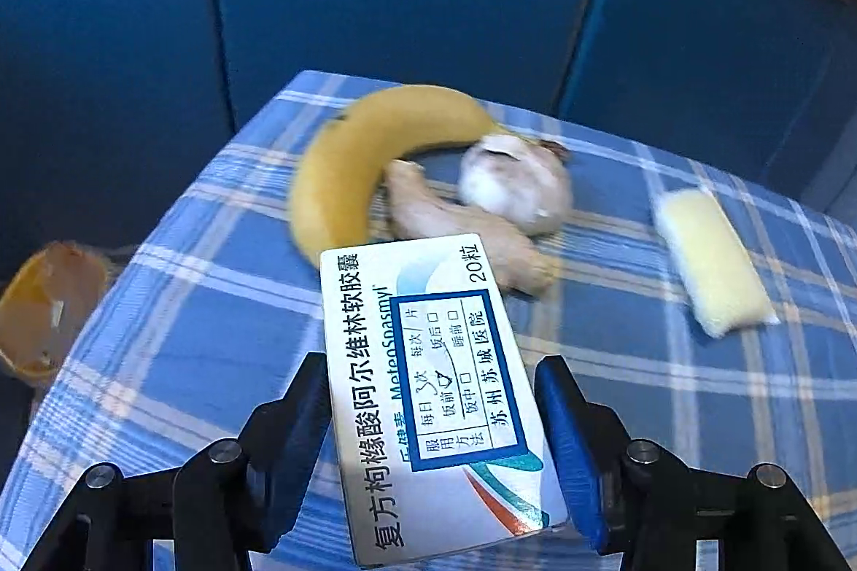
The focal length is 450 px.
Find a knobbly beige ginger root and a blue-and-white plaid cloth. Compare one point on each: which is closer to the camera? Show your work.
Knobbly beige ginger root: pixel (450, 223), depth ≈ 19.0 cm
Blue-and-white plaid cloth: pixel (172, 347), depth ≈ 15.2 cm
Depths: 15.2 < 19.0
Closer: blue-and-white plaid cloth
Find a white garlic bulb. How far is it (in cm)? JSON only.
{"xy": [512, 187], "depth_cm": 19.8}
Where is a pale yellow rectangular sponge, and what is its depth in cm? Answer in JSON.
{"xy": [712, 270], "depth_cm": 19.1}
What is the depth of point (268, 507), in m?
0.07
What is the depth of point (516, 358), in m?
0.11
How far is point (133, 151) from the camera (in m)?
0.44
